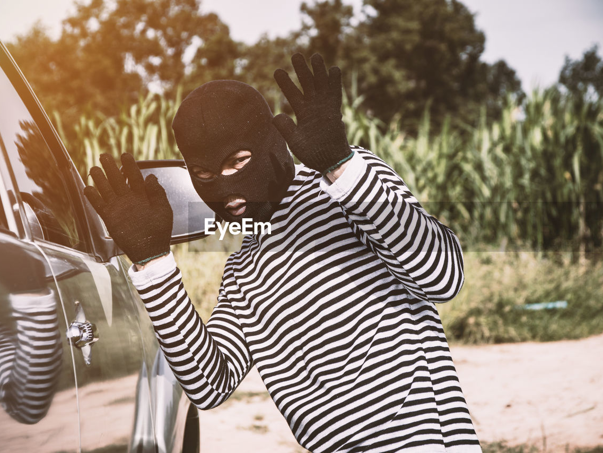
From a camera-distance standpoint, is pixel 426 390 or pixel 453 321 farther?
pixel 453 321

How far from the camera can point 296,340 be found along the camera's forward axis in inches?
60.4

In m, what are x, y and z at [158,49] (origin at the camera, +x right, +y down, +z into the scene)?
(-6.98, -8.67, 31.11)

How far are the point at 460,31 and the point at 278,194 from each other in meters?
42.7

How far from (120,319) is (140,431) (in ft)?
0.98

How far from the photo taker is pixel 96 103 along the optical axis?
29210 mm

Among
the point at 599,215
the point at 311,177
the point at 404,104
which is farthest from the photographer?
the point at 404,104

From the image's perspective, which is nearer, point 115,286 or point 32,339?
point 32,339

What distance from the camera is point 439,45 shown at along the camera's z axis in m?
40.5

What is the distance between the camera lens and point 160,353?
2.06m

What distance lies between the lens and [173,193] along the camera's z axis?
2.01 metres

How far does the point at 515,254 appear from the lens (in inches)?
327

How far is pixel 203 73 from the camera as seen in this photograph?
28925 mm

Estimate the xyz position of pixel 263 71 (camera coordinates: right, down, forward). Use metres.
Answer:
(-2.15, -8.79, 36.31)

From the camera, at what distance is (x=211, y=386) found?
5.31 feet

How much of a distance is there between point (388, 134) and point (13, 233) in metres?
7.65

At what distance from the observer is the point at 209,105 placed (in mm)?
1699

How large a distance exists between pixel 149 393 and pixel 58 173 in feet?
2.18

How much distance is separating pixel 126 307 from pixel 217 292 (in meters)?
4.84

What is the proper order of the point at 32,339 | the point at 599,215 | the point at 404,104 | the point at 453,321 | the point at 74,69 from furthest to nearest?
the point at 404,104
the point at 74,69
the point at 599,215
the point at 453,321
the point at 32,339

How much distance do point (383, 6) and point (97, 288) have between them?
42.2 meters

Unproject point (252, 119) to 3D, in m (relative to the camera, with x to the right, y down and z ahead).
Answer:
(-0.13, -0.29, 1.73)

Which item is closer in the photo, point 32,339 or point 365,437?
point 32,339
